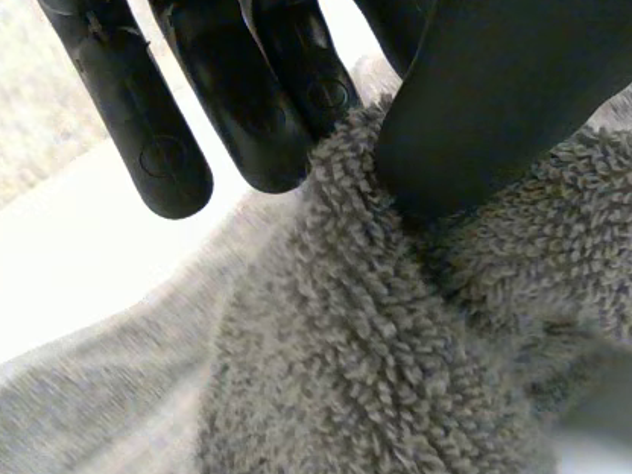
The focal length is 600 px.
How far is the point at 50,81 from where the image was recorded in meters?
0.614

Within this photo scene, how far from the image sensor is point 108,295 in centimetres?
40.7

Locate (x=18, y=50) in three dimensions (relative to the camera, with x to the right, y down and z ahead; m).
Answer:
(-0.295, -0.186, 0.593)

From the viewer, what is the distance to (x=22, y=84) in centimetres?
60.4

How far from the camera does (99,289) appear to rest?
41.7 cm

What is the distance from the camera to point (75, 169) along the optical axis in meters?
0.628

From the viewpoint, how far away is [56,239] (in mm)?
510

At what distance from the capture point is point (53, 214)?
1.823 ft

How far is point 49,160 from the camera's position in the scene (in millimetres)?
640

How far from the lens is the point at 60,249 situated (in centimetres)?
49.1
